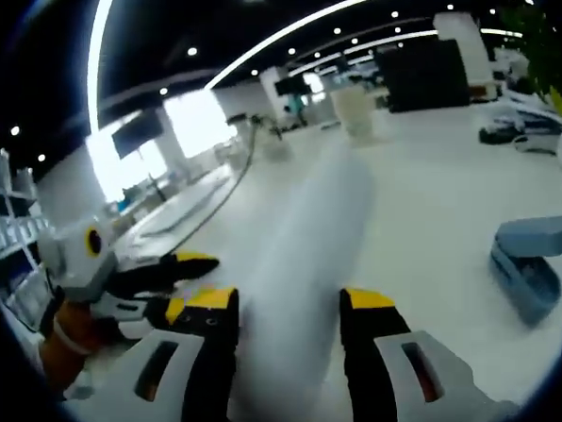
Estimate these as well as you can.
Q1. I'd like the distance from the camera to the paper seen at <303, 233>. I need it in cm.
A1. 20.8 centimeters.

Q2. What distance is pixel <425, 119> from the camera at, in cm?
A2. 39.3 centimeters.

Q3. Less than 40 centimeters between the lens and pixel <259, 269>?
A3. Yes.

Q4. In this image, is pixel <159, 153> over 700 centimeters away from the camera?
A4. No.

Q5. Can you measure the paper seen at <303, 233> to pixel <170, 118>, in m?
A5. 5.215 meters.

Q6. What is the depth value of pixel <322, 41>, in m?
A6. 4.047 meters.

